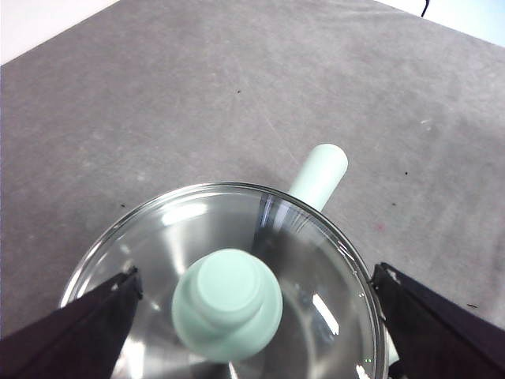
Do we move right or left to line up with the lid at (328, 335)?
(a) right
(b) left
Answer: (a) right
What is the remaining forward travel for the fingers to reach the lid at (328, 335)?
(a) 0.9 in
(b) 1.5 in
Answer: (b) 1.5 in
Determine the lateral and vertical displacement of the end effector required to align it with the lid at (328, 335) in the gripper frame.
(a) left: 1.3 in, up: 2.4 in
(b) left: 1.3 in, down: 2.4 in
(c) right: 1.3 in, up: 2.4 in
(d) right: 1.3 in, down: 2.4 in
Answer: (d) right: 1.3 in, down: 2.4 in
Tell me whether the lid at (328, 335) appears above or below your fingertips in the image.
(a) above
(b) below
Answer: (b) below
